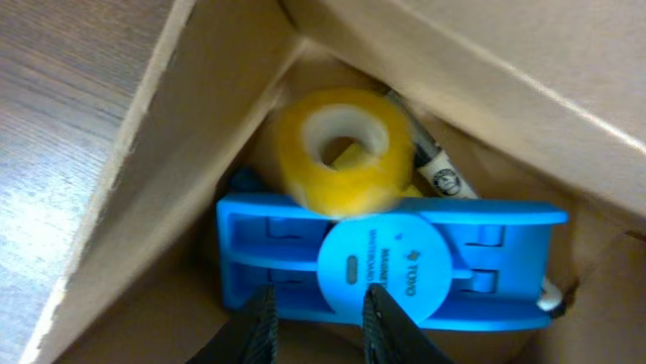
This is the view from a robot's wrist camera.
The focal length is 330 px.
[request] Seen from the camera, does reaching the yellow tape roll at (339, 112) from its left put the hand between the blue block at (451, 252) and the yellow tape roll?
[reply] No.
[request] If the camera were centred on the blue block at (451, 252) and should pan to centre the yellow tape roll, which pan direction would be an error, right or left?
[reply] Right.
